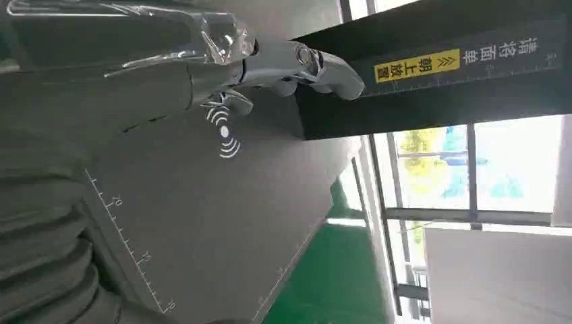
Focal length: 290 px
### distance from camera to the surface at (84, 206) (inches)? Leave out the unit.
6.3

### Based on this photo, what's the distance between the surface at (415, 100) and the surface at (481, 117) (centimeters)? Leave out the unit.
6.5

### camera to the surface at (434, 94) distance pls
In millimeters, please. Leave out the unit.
295

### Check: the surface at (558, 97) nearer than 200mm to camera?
Nope.

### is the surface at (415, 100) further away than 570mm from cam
Nope.

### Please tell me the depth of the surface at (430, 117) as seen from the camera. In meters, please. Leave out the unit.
0.305

